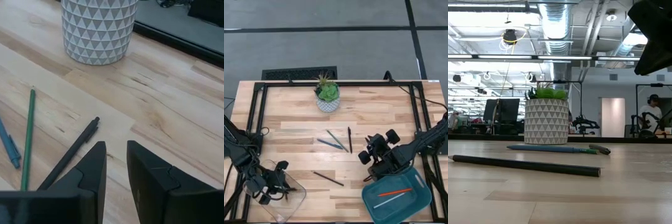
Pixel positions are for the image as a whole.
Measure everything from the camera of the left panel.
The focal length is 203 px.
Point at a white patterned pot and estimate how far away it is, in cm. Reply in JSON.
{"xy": [98, 28], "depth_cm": 32.2}
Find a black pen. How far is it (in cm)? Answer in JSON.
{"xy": [71, 155], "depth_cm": 25.7}
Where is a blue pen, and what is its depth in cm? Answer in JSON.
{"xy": [2, 130], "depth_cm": 27.5}
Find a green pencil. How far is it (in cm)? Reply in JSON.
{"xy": [27, 140], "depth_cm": 27.0}
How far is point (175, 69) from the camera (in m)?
0.39
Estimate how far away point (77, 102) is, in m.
0.32
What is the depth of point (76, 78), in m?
0.36
